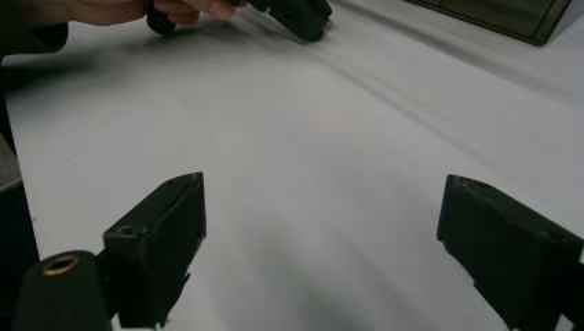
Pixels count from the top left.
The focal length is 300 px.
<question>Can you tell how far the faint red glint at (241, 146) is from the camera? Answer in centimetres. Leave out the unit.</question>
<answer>no faint red glint visible</answer>
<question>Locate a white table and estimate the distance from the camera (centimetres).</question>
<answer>(310, 138), 18.5 centimeters</answer>
